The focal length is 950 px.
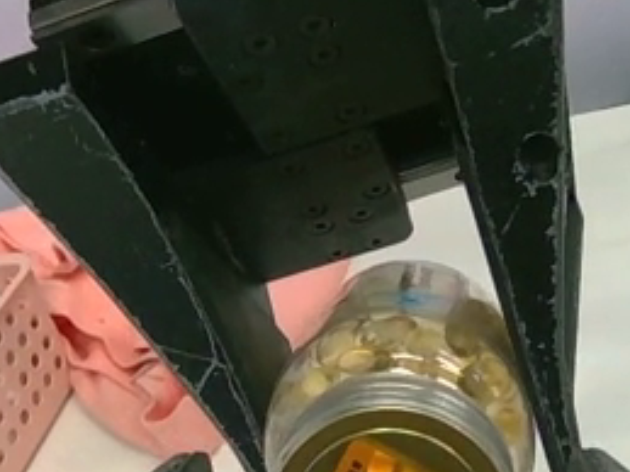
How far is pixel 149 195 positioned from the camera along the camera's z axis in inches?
6.75

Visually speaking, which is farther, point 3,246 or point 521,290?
point 3,246

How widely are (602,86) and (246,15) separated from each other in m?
0.62

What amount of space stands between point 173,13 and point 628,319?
37.3cm

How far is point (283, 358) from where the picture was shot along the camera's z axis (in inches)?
8.60

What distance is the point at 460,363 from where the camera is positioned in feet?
0.54

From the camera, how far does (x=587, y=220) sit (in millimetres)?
563

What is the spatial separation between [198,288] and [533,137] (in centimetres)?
6.7

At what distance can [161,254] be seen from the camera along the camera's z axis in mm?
175

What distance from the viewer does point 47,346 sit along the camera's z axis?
56.0 centimetres

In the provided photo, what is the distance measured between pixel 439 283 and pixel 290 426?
52 millimetres

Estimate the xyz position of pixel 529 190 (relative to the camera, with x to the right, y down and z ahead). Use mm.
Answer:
(38, -8, 168)

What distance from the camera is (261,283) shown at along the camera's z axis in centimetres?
23.1

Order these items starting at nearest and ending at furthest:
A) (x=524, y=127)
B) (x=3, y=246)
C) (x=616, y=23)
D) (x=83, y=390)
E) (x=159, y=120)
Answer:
(x=524, y=127), (x=159, y=120), (x=83, y=390), (x=3, y=246), (x=616, y=23)

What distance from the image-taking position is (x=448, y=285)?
7.48 inches

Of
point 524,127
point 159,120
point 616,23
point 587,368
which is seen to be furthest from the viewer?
point 616,23

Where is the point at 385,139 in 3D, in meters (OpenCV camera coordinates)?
(0.015, -0.020, 0.204)

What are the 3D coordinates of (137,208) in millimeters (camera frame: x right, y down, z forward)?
(-30, -4, 170)

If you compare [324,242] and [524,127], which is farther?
[324,242]

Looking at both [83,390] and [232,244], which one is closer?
[232,244]

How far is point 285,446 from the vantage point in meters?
0.14

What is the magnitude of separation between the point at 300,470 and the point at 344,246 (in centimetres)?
9.5

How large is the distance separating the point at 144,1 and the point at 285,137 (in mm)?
38
